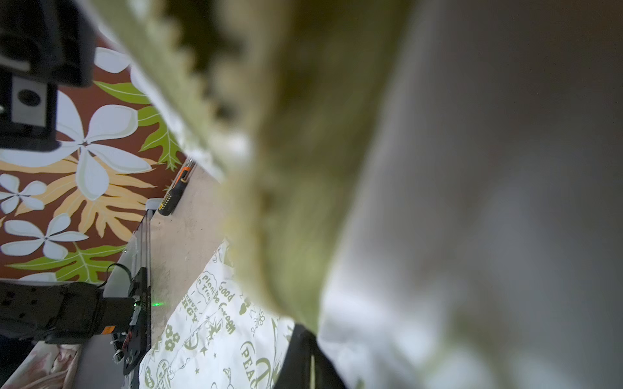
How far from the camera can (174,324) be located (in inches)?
13.26

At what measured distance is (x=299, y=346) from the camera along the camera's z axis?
7.1 centimetres

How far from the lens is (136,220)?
676 millimetres

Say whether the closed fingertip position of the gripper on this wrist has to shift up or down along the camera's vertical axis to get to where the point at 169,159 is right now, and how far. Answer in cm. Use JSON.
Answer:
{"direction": "up", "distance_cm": 14.7}

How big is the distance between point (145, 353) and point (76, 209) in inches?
16.91

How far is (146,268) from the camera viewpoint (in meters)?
0.54

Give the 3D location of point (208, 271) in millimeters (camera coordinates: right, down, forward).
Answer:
(-152, 107, 326)

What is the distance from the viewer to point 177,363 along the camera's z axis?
309 millimetres

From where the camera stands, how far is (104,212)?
2.025 feet

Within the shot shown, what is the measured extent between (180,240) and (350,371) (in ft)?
1.61

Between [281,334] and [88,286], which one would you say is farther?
[88,286]

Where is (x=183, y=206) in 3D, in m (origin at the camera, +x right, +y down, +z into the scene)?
(-0.297, 0.027, 0.511)

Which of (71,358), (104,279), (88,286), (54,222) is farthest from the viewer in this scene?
(104,279)

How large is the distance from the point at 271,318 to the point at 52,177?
663 mm

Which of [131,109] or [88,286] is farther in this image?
[131,109]

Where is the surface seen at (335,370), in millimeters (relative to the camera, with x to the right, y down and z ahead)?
(7, 47, 62)

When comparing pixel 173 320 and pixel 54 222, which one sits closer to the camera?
pixel 173 320

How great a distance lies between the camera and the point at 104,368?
1.640ft

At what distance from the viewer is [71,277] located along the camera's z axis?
0.66 metres

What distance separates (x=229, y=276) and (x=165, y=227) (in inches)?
13.54

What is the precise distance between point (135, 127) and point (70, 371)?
65.1 cm

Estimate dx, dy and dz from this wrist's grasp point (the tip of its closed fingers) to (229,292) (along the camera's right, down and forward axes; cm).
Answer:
(-10.8, 7.2, 19.7)

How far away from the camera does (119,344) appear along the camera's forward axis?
45.3 centimetres

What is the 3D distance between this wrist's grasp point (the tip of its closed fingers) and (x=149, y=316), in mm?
516

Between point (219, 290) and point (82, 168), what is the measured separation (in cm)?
53.1

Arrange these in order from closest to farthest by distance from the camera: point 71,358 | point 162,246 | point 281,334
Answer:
point 281,334, point 162,246, point 71,358
